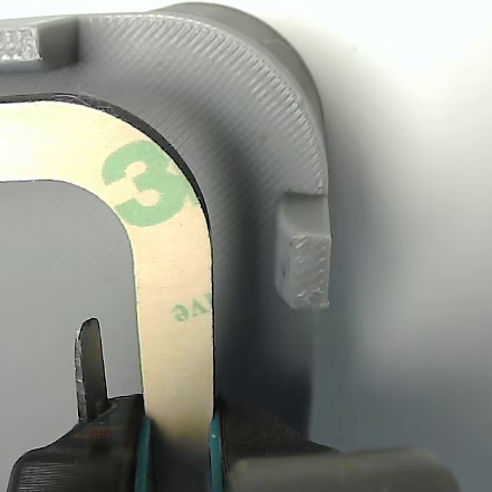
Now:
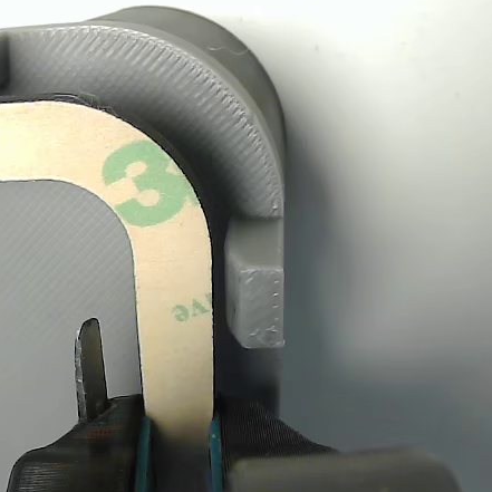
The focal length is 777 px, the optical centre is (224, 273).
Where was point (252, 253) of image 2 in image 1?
[303, 222]
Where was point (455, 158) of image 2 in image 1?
[481, 156]
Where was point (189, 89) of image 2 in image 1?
[245, 76]
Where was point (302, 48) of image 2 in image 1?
[342, 48]
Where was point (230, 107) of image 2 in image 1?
[282, 93]
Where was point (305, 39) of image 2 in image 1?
[344, 40]
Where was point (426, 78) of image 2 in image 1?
[455, 80]
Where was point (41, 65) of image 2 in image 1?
[109, 48]
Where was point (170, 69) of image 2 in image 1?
[228, 57]
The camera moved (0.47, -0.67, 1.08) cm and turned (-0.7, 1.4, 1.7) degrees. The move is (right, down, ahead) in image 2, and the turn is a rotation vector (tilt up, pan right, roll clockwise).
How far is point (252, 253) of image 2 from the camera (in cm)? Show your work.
Same point in image 1: (303, 222)
Lens distortion: small
Without the rotation = (303, 222) rotated by (0.7, -1.4, -1.7) degrees = (282, 211)
Parallax in y = 211 - 253 = -42 px
Pixels from centre = 211 - 273 = -62 px
Depth = (focal length · move down - pixels from centre · move ahead) / parallax = (777 · (-0.67) - (-62) · 1.08) / (-42) = (-520.59 - (-66.96)) / (-42) = -453.63 / (-42) = 10.8 cm
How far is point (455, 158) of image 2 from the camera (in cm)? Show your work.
Same point in image 1: (481, 156)
Lens distortion: too large to triangulate
Depth by eye ≈ 16.8 cm
